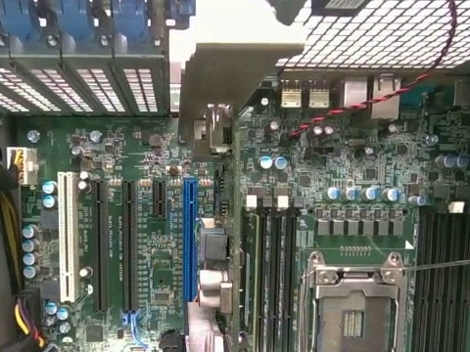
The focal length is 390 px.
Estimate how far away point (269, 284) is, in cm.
26.7
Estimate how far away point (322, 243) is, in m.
0.267
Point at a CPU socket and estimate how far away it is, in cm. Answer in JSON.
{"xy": [354, 321], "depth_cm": 26.9}
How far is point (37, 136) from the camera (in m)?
0.256
